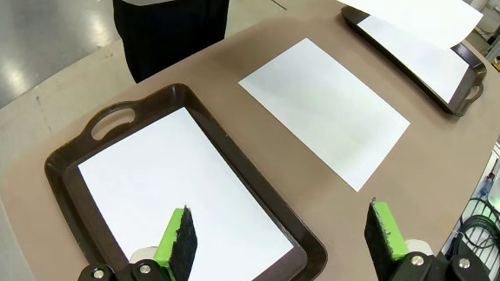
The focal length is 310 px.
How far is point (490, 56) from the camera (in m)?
1.81
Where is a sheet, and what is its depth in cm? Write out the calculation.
Location: (318, 99)
Edge pixels: (275, 58), (384, 158)
Size in the image = sqrt((384 - 275)^2 + (158 - 58)^2) = 148 px
True size ≈ 29.5 cm
Distance = focal length * true size / size in the image = 310 * 29.5 / 148 = 61.8 cm
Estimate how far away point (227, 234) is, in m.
0.43
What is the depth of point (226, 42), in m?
0.64
